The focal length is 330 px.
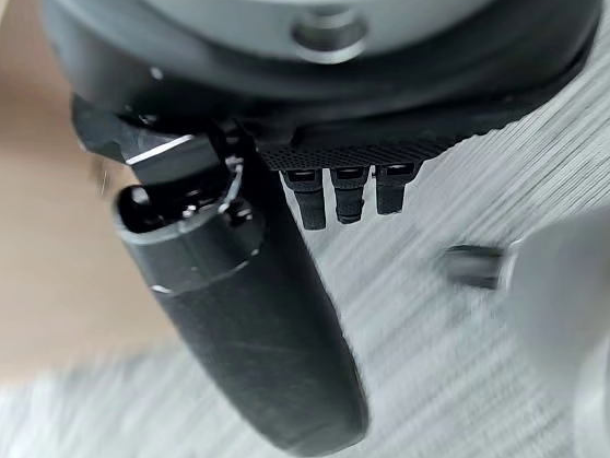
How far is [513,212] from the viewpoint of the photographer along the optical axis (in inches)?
20.30

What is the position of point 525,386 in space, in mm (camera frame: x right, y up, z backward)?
(341, -244, -490)

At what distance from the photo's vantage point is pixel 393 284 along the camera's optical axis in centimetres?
59.4

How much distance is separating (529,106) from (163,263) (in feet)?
0.23

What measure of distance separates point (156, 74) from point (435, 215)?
1.884 ft

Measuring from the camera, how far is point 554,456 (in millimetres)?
466

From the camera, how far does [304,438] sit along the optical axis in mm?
75

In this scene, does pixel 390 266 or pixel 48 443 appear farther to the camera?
pixel 48 443

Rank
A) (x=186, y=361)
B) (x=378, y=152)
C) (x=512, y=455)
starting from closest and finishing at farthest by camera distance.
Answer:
(x=378, y=152) < (x=512, y=455) < (x=186, y=361)

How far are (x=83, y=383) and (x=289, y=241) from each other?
1.29m

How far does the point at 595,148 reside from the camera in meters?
0.48

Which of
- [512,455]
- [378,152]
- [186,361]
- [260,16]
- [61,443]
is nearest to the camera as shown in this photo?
[260,16]

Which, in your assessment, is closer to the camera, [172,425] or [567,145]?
[567,145]

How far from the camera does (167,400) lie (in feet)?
2.78

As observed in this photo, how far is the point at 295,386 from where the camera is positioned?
0.07 metres

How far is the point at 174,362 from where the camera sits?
845mm

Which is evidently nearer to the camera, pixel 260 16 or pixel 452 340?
pixel 260 16

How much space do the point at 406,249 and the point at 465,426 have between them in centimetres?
31.0

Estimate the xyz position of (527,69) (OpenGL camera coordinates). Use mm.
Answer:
(33, 24, -51)

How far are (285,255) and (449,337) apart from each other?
56.9 cm

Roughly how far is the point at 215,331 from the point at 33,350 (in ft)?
2.14

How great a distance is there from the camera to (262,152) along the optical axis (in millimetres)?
68

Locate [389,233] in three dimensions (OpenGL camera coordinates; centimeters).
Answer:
(15.5, -0.9, -60.2)
